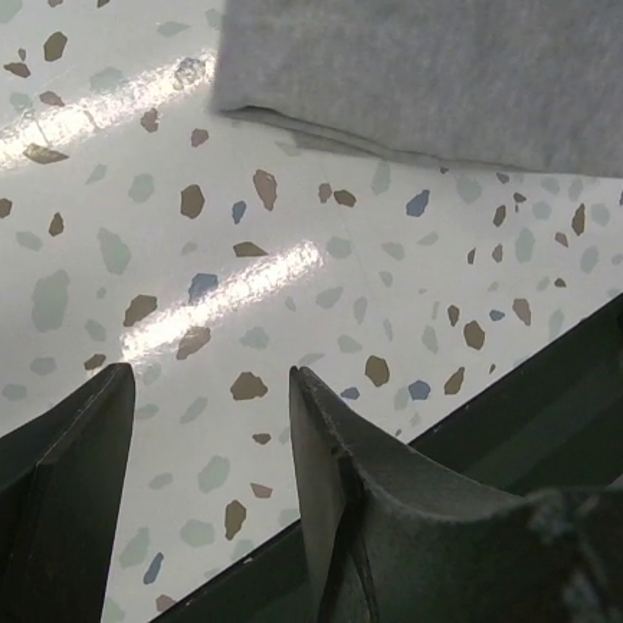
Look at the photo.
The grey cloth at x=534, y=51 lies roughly 28 cm from the fingertips.
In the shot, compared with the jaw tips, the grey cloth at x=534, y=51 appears higher.
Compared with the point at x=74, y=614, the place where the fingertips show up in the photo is higher.
